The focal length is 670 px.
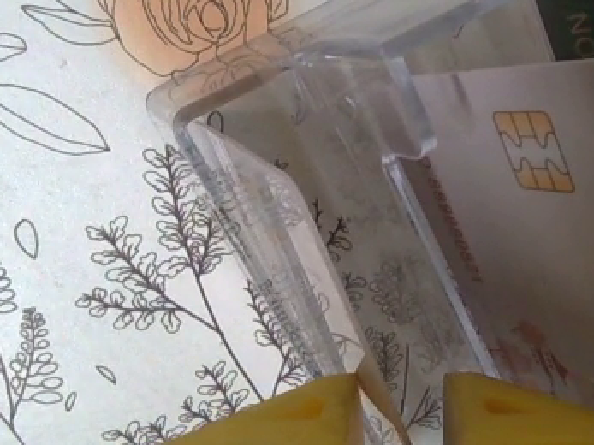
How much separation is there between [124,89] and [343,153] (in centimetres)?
3.9

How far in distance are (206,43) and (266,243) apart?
3.8 cm

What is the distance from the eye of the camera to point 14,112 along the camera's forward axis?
0.373ft

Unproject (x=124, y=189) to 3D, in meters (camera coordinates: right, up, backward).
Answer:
(-0.029, 0.006, -0.121)

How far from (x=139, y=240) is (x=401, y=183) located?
0.049m

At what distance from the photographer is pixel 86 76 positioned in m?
0.113

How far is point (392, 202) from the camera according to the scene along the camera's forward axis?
10.9 cm

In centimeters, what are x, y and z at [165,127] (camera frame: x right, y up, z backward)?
(-2.2, 1.7, -11.8)

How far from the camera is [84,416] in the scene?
0.134m

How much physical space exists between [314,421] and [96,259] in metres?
0.060

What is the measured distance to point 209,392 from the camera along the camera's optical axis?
137 millimetres

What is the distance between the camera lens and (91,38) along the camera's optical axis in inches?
4.39

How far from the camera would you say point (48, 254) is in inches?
4.83

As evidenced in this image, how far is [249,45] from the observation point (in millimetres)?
114

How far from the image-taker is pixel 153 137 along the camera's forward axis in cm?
11.8

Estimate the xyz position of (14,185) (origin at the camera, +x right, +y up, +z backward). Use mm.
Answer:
(-46, 6, -118)
